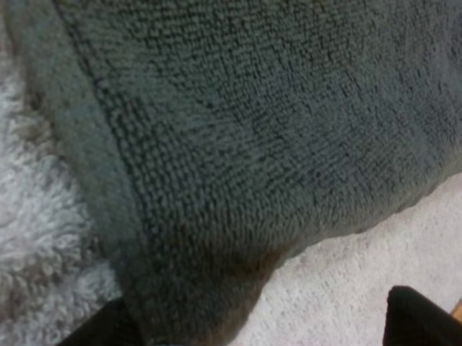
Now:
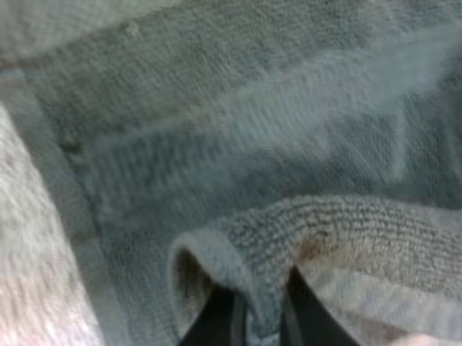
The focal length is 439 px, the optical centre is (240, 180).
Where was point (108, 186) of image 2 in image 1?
out of view
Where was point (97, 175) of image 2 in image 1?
out of view
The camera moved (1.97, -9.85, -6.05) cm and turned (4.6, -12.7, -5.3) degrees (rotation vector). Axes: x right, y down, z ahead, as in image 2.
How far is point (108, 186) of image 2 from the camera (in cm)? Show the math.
Match in image 1: out of view, so can't triangulate
Depth ≈ 12.1 cm
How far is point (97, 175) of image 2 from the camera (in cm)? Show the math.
Match in image 1: out of view, so can't triangulate
Depth ≈ 12.0 cm
